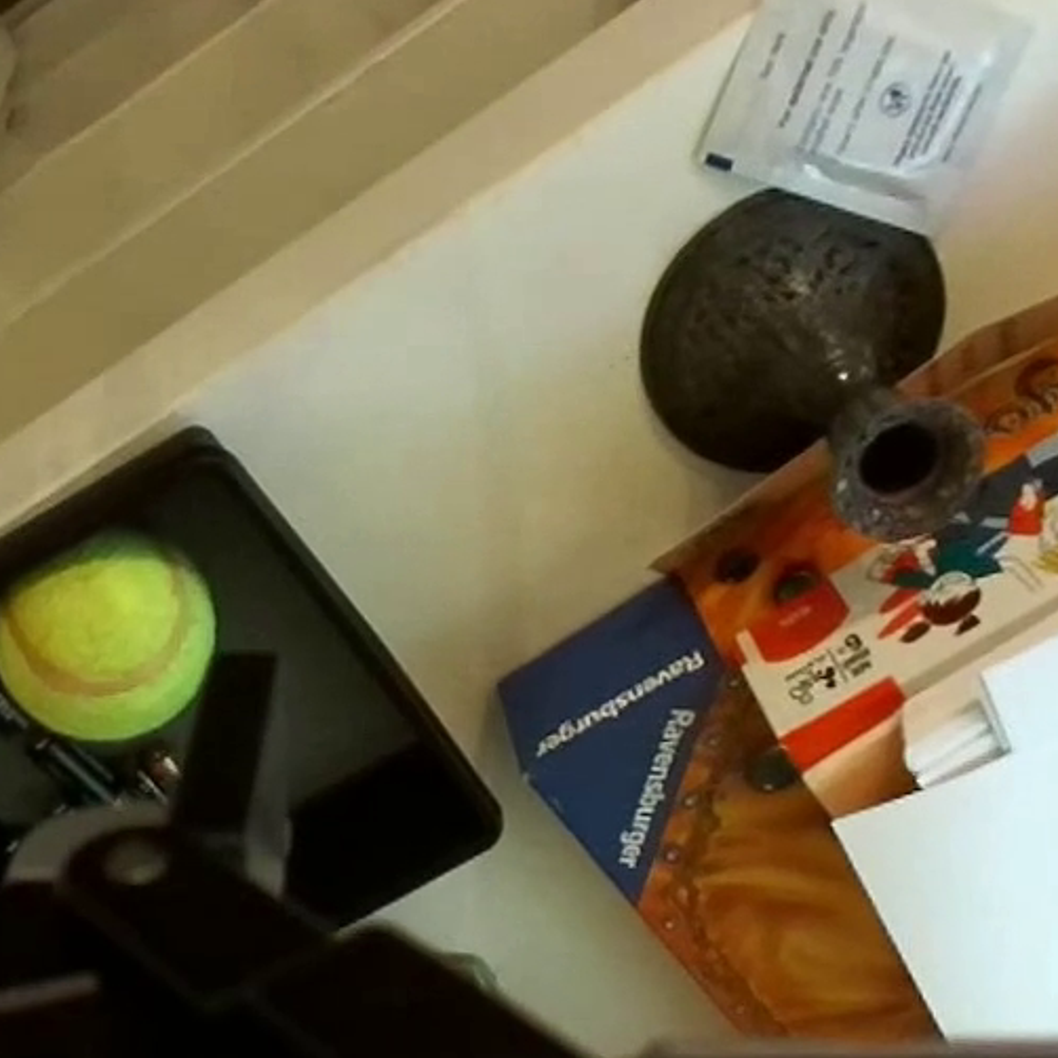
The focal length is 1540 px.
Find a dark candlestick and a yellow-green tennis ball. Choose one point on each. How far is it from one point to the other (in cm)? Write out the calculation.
Dark candlestick: pixel (799, 331), depth ≈ 44.8 cm
Yellow-green tennis ball: pixel (106, 635), depth ≈ 43.7 cm
Difference in the image plane ≈ 21.7 cm
Depth difference = 44.8 − 43.7 = 1.1 cm
Total distance = √(difference in the image plane² + depth difference²) = √(21.7² + 1.1²) = 21.7 cm
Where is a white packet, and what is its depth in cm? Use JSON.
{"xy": [867, 87], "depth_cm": 42.6}
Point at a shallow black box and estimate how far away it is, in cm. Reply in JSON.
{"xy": [344, 810], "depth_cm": 51.3}
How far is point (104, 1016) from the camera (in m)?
0.112
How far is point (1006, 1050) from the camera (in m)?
0.098
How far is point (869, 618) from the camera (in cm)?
43.3
